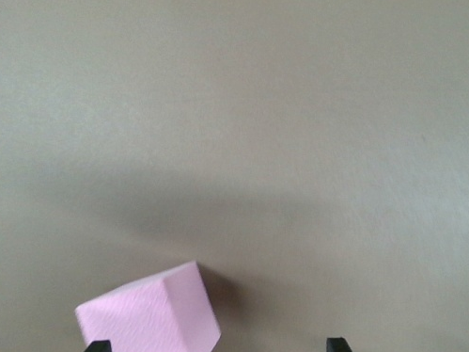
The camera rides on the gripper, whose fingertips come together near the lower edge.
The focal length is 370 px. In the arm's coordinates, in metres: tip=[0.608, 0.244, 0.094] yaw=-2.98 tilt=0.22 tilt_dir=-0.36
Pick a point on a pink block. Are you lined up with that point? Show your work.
Pink block: pixel (158, 322)
Going straight down, the gripper lands at: (255, 292)
Offset right in the picture ≈ -0.047 m
Offset up in the picture ≈ -0.004 m
Picture right, in the arm's axes = (cos(yaw), sin(yaw)) = (cos(-2.98), sin(-2.98)) = (-0.987, -0.161)
Picture up, in the arm's axes = (-sin(yaw), cos(yaw)) = (0.161, -0.987)
Move = offset right × picture right + offset up × picture up = -0.047 × (-0.987, -0.161) + (-0.004) × (0.161, -0.987) = (0.046, 0.012) m
New position = tip + move = (0.608, 0.244) + (0.046, 0.012) = (0.654, 0.256) m
Length of the move = √(0.046² + 0.012²) = 0.048 m
Lined up (within 0.02 m)? 0.048 ≥ 0.02, so no
